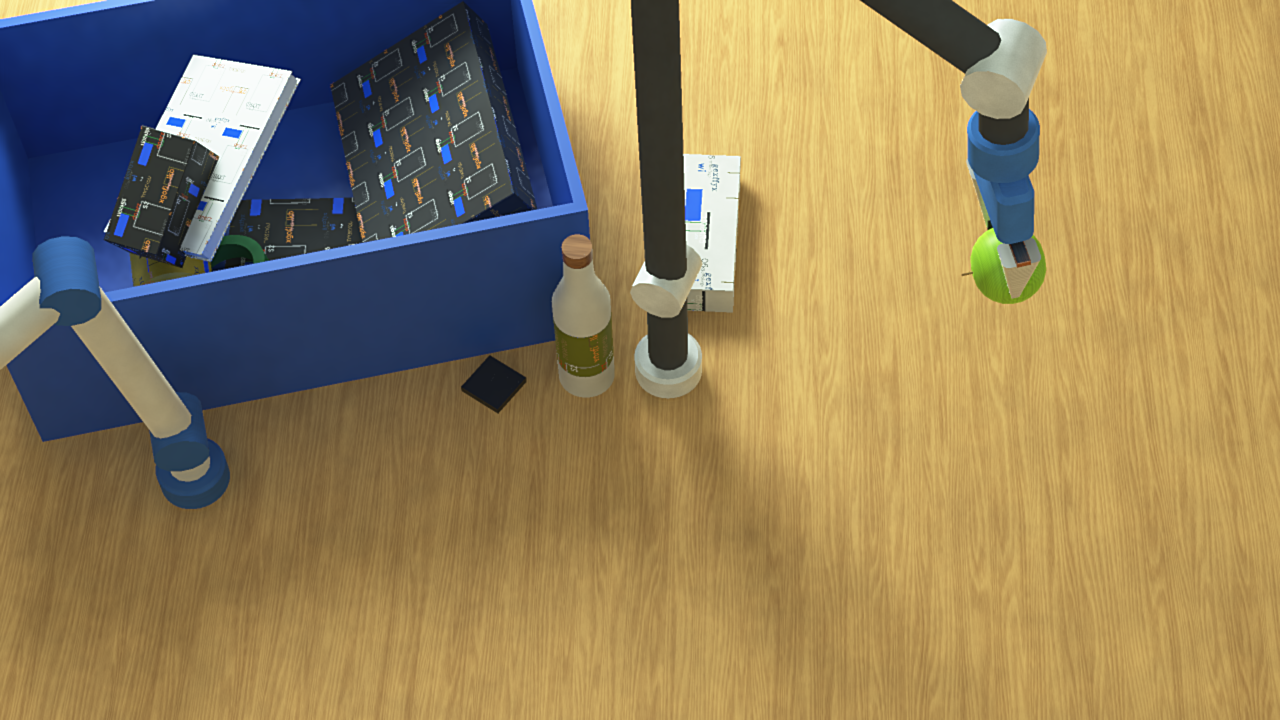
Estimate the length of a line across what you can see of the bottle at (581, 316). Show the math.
Actual span ≈ 5.9 cm
Edge pixels: (553, 318), (610, 314)
Apparent span = √((610 - 553)² + (318 - 314)²) = 57 px
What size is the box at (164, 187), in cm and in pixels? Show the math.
Actual span ≈ 12.9 cm
Edge pixels: (142, 256), (181, 137)
Apparent span = √((181 - 142)² + (256 - 137)²) = 125 px
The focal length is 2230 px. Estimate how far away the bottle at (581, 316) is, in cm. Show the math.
Depth = focal length · actual span / apparent span = 2230 · 5.9 / 57 = 230.8 cm
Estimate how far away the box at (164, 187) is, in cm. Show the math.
Depth = focal length · actual span / apparent span = 2230 · 12.9 / 125 = 230.1 cm
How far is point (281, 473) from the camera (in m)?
2.33
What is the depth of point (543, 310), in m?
2.37
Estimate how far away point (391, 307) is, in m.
2.30
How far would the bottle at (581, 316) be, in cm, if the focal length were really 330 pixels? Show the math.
Depth = focal length · actual span / apparent span = 330 · 5.9 / 57 = 34.2 cm
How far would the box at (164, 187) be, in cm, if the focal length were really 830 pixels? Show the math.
Depth = focal length · actual span / apparent span = 830 · 12.9 / 125 = 85.7 cm
